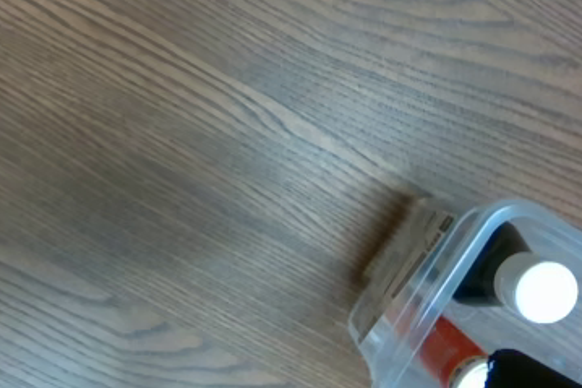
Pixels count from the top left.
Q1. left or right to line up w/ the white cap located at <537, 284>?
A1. Right.

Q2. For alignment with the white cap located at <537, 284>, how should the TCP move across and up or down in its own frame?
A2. 140 mm right / 75 mm down.

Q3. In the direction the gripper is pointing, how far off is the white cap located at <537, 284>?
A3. 124 mm.

